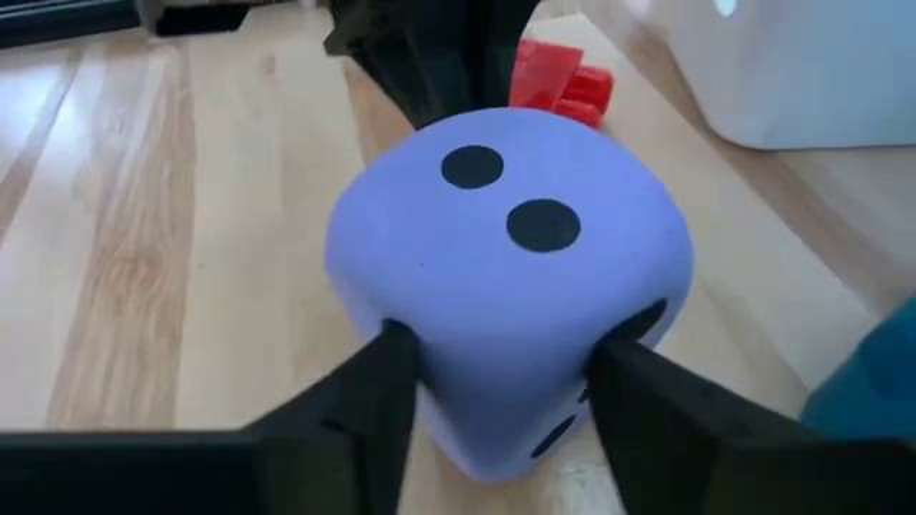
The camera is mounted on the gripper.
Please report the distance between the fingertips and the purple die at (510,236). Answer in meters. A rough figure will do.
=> 0.03 meters
